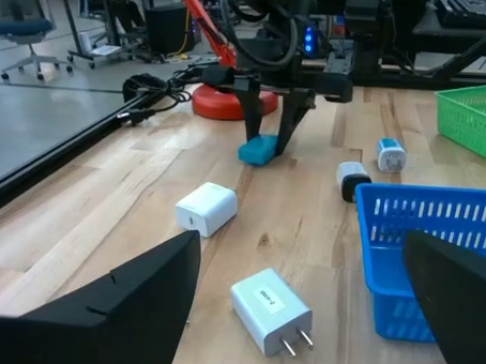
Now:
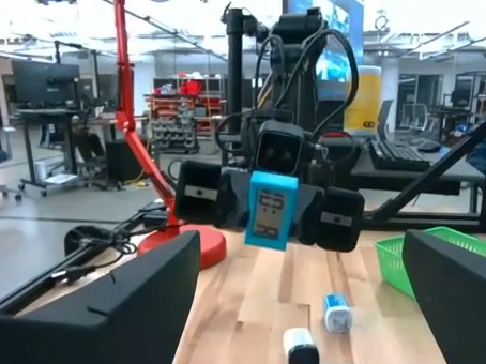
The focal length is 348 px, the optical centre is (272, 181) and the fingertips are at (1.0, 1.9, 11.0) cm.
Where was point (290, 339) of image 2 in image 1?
[344, 170]
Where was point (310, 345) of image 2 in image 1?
[364, 174]
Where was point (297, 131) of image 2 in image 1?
out of view
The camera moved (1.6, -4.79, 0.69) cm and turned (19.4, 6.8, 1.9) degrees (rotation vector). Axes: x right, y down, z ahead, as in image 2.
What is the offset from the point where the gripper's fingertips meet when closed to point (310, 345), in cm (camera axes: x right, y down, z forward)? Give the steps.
Match in image 1: (364, 174)
Lens distortion: small
With the camera's turn undone = (364, 174) rotated by (-19.4, -6.8, -1.9) degrees = (326, 292)
Disparity in y = 292 - 345 = -53 px
Pixels from centre = 292 - 181 = 111 px
Depth = (focal length × move down - pixels from centre × move ahead) / disparity = (348 × (-4.79) - 111 × 0.69) / (-53) = (-1666.92 - 76.59) / (-53) = -1743.51 / (-53) = 32.9 cm
Right of the camera = (x - centre x) × depth / focal length = (310 - 272) × 32.9 / 348 = 3.6 cm
Down from the camera = (y - centre y) × depth / focal length = (345 - 181) × 32.9 / 348 = 15.5 cm
Offset = (right, down, depth) - fingertips = (3.6, 15.5, 32.9) - (1.0, 1.9, 11.0) = (2.6, 13.6, 21.9) cm
Would the fingertips close on that exact spot? no
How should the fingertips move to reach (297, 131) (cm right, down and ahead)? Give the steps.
Match in image 1: out of view, so can't triangulate
Depth by eye ≈ 35.6 cm
Right of the camera = (x - centre x) × depth / focal length = (297 - 272) × 35.6 / 348 = 2.6 cm
Down from the camera = (y - centre y) × depth / focal length = (131 - 181) × 35.6 / 348 = -5.1 cm
Offset = (right, down, depth) - fingertips = (2.6, -5.1, 35.6) - (1.0, 1.9, 11.0) = (1.6, -7.0, 24.6) cm
Would the fingertips close on that exact spot? no
